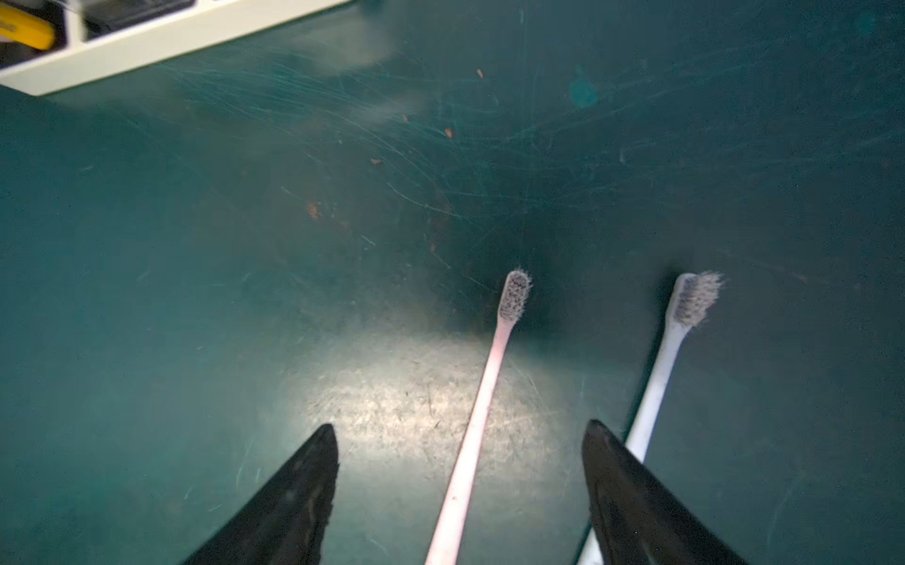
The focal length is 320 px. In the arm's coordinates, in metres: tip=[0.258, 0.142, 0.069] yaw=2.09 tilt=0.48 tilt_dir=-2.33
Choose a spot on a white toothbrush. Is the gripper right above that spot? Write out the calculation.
White toothbrush: pixel (450, 522)
Spot straight below the gripper: (473, 374)
Error right in the picture ≈ -0.011 m
Error up in the picture ≈ -0.069 m
Picture right, in the arm's axes = (cos(yaw), sin(yaw)) = (cos(2.09), sin(2.09)) = (-0.496, 0.868)
Picture up, in the arm's axes = (-sin(yaw), cos(yaw)) = (-0.868, -0.496)
Move = error right × picture right + error up × picture up = -0.011 × (-0.496, 0.868) + (-0.069) × (-0.868, -0.496) = (0.065, 0.025) m
New position = tip + move = (0.258, 0.142) + (0.065, 0.025) = (0.323, 0.167) m
Distance to move = √(0.065² + 0.025²) = 0.070 m
Lined up (within 0.02 m)? 0.070 ≥ 0.02, so no
